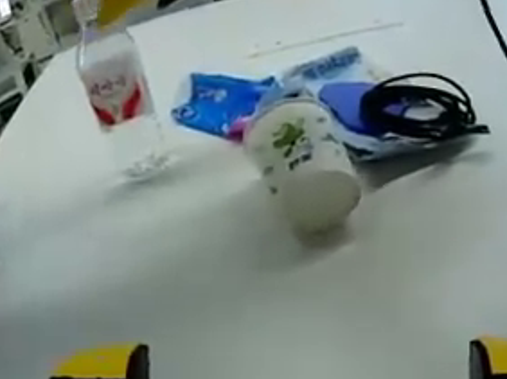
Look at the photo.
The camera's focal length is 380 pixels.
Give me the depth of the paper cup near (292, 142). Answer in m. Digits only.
0.252

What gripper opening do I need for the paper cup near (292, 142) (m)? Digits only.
0.054

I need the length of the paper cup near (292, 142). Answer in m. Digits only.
0.099

